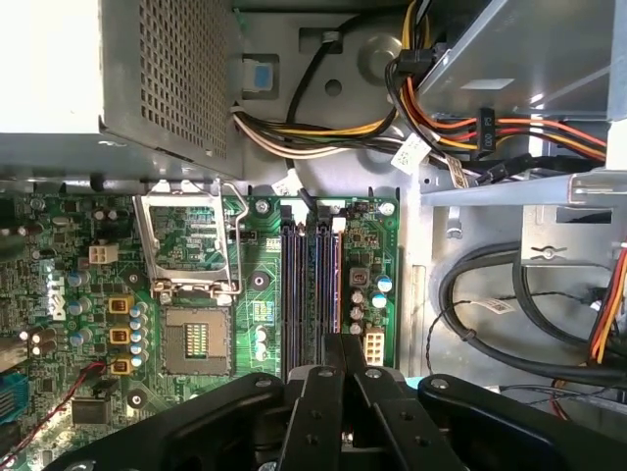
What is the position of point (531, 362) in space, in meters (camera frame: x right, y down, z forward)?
(0.127, 0.071, 0.224)

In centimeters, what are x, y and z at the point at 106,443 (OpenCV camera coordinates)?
(-4.3, 4.2, 7.9)

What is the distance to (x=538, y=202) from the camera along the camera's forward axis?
0.339 feet

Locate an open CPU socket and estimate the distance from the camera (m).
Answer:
(197,339), 0.231 m

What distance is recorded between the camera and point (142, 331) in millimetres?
228

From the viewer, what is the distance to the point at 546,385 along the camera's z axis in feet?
0.78

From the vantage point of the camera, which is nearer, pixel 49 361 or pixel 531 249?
pixel 531 249

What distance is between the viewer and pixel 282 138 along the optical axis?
0.22 meters

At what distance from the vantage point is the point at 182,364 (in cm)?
23.1

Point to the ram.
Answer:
[338,285]

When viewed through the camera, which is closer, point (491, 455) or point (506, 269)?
point (491, 455)

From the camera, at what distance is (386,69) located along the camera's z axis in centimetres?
16.5

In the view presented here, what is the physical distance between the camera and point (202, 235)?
0.23 metres

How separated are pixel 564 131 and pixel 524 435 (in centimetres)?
17.5

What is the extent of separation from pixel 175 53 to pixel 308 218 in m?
0.11

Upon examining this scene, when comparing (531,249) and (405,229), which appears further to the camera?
(405,229)

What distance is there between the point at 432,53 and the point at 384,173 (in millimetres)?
85

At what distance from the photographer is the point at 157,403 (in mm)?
235

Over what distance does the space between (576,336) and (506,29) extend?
0.21 meters
